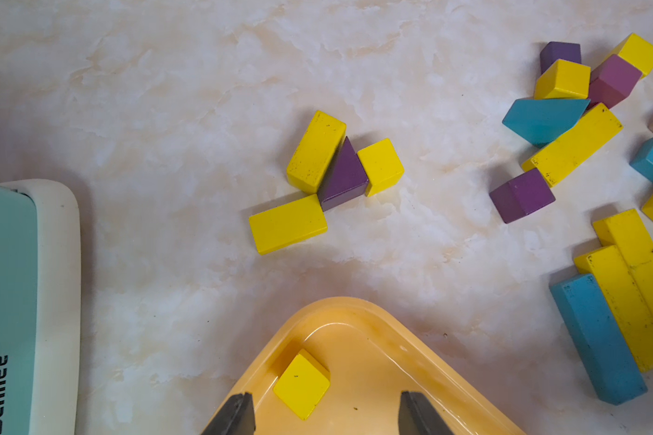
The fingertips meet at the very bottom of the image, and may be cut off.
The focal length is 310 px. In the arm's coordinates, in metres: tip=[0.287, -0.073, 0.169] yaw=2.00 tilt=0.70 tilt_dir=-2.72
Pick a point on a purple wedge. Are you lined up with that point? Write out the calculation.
Purple wedge: pixel (342, 175)
Going straight down, the gripper lands at: (322, 352)
Error right in the image ≈ 0.017 m
Error up in the image ≈ 0.129 m
Image right, in the arm's axes = (cos(yaw), sin(yaw)) = (cos(2.00), sin(2.00)) = (-0.416, 0.909)
Image up, in the arm's axes = (-sin(yaw), cos(yaw)) = (-0.909, -0.416)
Move = error right × image right + error up × image up = 0.017 × (-0.416, 0.909) + 0.129 × (-0.909, -0.416) = (-0.124, -0.038) m
Goal = tip + move = (0.287, -0.073) + (-0.124, -0.038) = (0.163, -0.111) m
Length of the move = √((-0.124)² + (-0.038)²) = 0.130 m
Lined up (within 0.02 m)? 0.130 ≥ 0.02, so no
